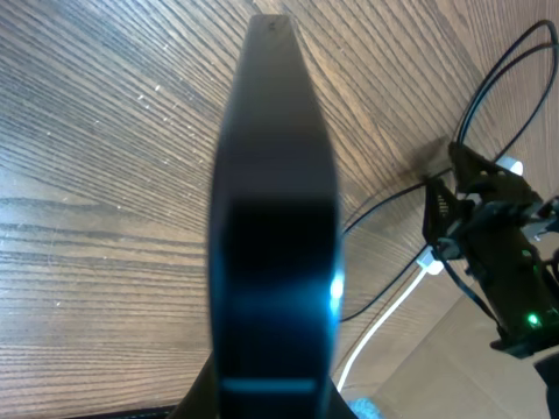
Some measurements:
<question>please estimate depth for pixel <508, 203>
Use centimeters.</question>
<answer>34.6cm.</answer>
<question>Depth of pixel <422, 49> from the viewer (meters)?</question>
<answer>0.327m.</answer>
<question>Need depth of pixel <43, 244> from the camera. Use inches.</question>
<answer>8.8in.</answer>
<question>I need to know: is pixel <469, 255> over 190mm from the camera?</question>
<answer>Yes.</answer>
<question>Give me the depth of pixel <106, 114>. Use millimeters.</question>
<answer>204mm.</answer>
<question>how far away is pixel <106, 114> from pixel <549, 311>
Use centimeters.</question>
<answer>35.4cm.</answer>
